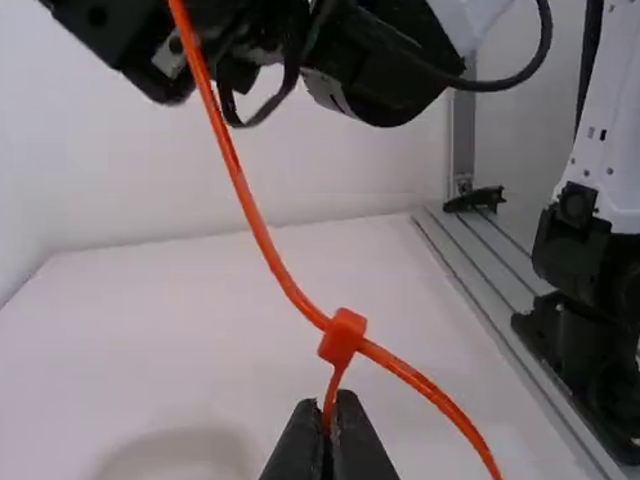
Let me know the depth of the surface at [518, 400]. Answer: Looks like 482mm.
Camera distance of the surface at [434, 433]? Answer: Its depth is about 455mm.
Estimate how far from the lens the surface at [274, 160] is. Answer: Approximately 925mm.
